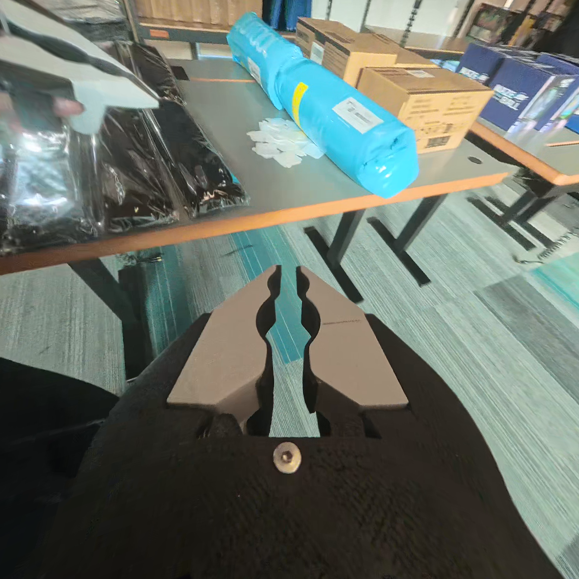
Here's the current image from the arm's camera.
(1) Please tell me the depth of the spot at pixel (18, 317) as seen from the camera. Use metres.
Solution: 1.030
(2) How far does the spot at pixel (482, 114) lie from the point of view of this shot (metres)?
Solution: 0.943
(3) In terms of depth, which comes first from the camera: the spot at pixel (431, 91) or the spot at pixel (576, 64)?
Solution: spot at pixel (431, 91)
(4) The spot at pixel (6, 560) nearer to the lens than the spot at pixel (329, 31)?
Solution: yep
